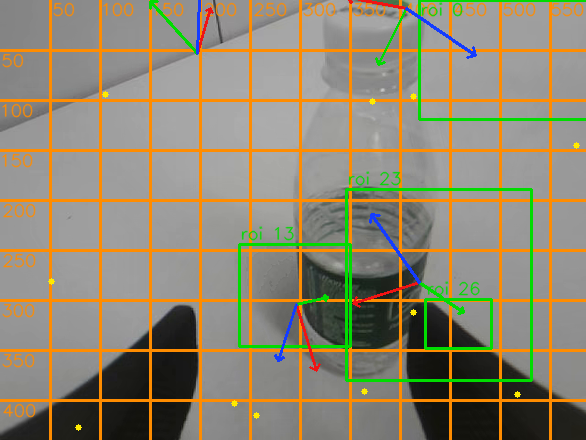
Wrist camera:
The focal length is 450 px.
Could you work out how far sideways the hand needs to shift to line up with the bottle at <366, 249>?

right: 27 mm

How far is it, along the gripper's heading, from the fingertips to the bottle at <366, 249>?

about 66 mm

